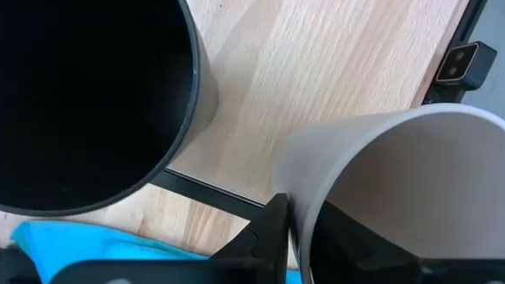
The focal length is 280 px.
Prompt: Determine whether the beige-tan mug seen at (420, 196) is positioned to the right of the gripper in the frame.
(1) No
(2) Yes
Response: (2) Yes

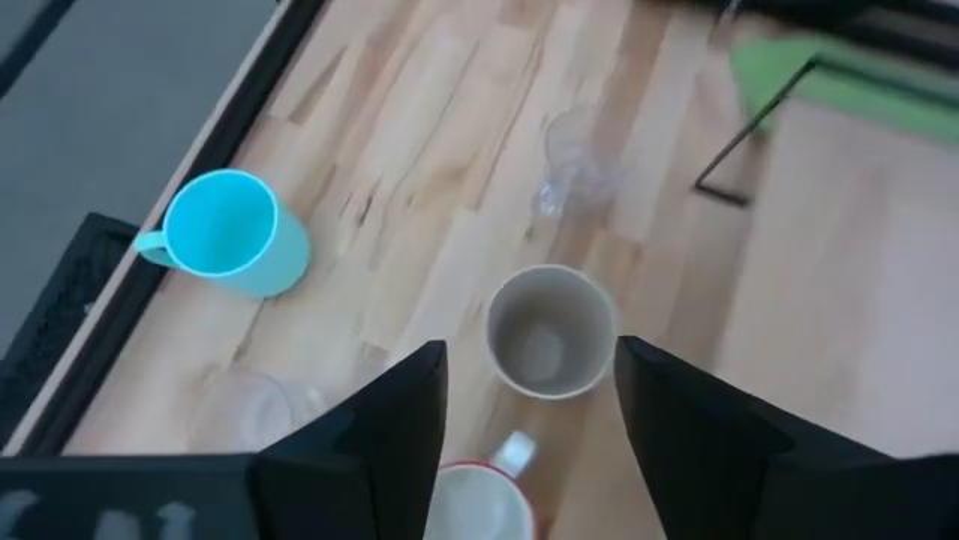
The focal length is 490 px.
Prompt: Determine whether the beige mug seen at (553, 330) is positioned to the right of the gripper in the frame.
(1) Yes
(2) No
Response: (1) Yes

